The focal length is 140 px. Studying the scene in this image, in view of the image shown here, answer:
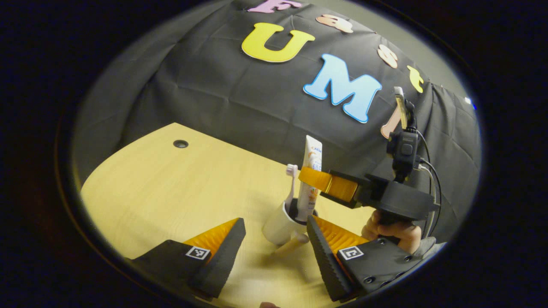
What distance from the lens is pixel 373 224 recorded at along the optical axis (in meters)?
0.130

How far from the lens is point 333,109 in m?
0.579

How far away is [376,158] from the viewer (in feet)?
2.108

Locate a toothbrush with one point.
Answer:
(292, 170)

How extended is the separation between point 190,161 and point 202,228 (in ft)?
0.864

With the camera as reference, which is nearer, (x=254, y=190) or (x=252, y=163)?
(x=254, y=190)

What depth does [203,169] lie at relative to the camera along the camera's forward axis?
0.396 metres

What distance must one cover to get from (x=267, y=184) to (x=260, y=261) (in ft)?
1.020

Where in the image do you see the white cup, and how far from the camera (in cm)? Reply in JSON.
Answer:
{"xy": [280, 224], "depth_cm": 23.9}

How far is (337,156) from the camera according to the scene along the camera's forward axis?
69.5 centimetres

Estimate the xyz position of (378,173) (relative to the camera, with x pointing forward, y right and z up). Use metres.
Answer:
(0.608, 0.586, -0.098)

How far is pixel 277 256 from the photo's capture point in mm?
226

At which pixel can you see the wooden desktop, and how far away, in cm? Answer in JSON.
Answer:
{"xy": [171, 192], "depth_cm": 25.3}

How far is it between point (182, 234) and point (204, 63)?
0.750m

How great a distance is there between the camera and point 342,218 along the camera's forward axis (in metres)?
0.458

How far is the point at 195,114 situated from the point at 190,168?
36.9 centimetres

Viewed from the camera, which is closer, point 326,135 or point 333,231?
point 333,231

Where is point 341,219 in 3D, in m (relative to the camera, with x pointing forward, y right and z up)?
(0.450, 0.266, -0.277)

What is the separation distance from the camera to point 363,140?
63.0 cm

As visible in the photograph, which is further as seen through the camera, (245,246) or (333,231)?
(245,246)
